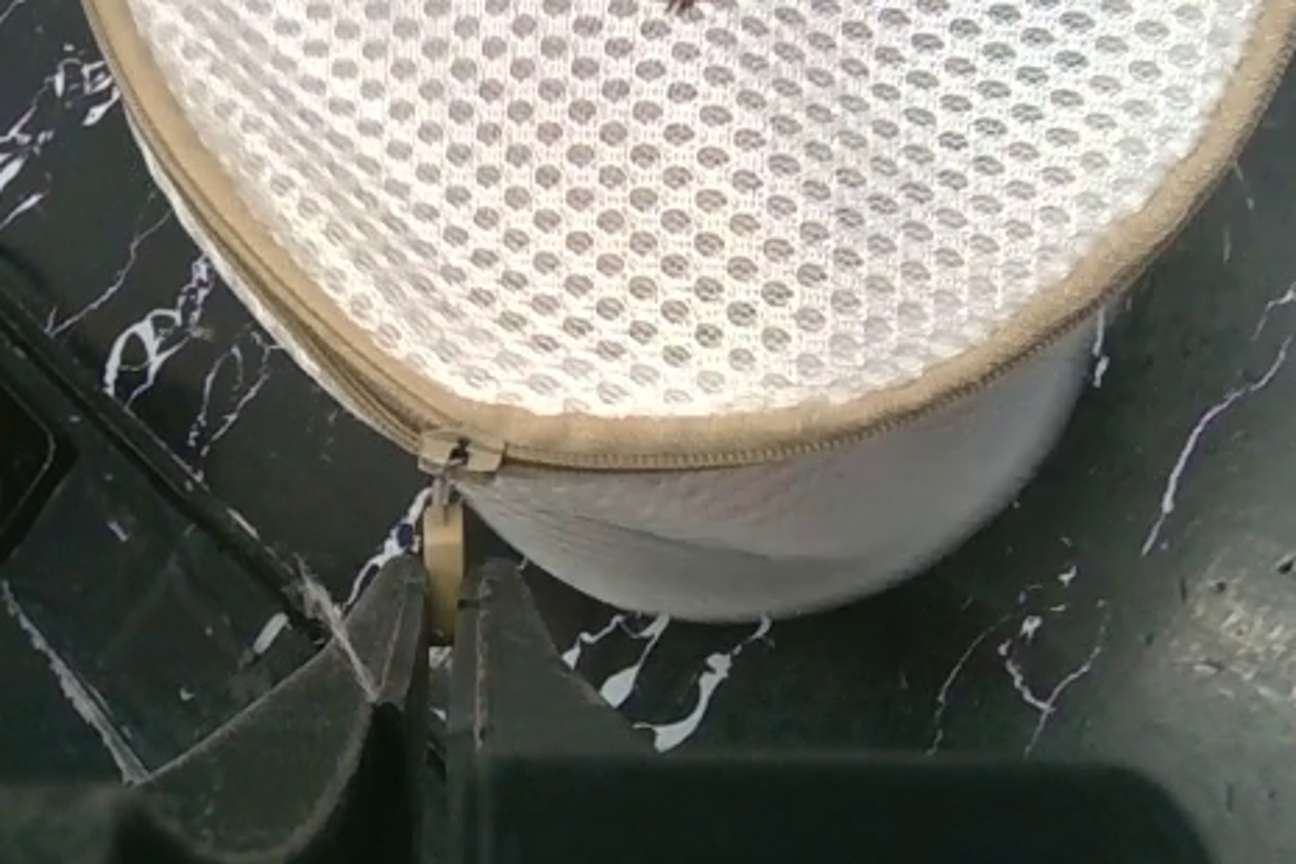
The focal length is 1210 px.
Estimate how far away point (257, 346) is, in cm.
38.8
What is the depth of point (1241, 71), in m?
0.141
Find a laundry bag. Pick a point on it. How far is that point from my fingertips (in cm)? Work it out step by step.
Where the fingertips would meet: at (445, 587), depth ≈ 14.9 cm
Laundry bag: at (700, 85), depth ≈ 14.5 cm
Ahead = object depth − fingertip depth = 14.5 − 14.9 = -0.4 cm
Right of the fingertips ≈ 3.1 cm
Down from the fingertips ≈ -6.1 cm
Straight-line distance = √(ahead² + right² + down²) = √((-0.4)² + 3.1² + (-6.1)²) = 6.9 cm
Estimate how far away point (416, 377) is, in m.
0.140
